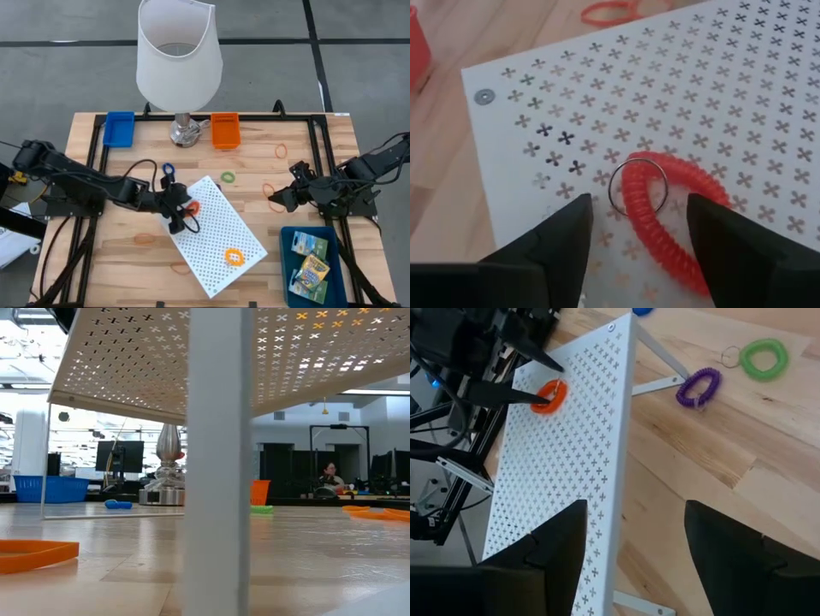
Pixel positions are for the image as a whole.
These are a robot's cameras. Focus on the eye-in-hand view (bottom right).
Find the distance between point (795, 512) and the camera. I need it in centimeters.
Around 26.9cm
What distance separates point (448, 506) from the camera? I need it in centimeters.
Around 78.3cm
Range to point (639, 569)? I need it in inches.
Around 14.4in
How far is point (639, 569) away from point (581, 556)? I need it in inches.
Around 11.7in
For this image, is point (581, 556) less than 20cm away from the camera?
Yep
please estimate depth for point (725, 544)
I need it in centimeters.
Around 7.4cm
